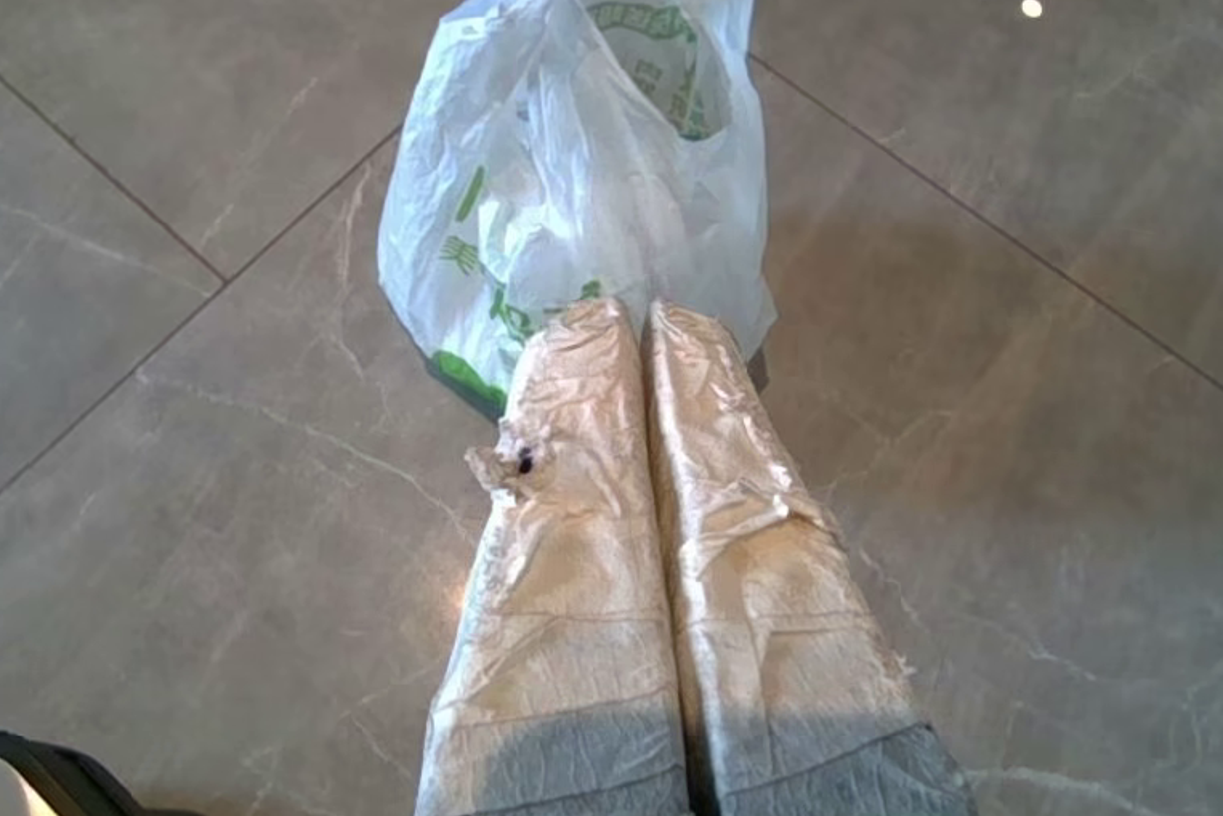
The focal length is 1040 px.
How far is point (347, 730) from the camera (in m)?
0.659
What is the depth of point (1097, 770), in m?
0.649
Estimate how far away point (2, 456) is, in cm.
72.4
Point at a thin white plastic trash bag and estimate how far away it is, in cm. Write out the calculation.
Position in the image: (574, 194)
Opposite edges: (408, 117), (755, 96)
Apparent size = √((755 - 408)² + (117 - 96)²) = 348 px
Physical size ≈ 17.5 cm
Depth = focal length × physical size / apparent size = 1040 × 17.5 / 348 = 52.3 cm
